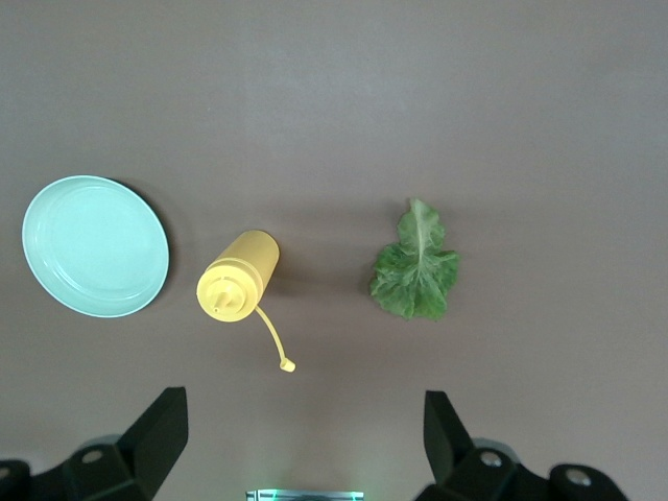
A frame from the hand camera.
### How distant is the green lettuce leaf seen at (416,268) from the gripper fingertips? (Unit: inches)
16 inches

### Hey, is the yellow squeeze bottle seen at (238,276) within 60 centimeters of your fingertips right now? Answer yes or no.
Yes

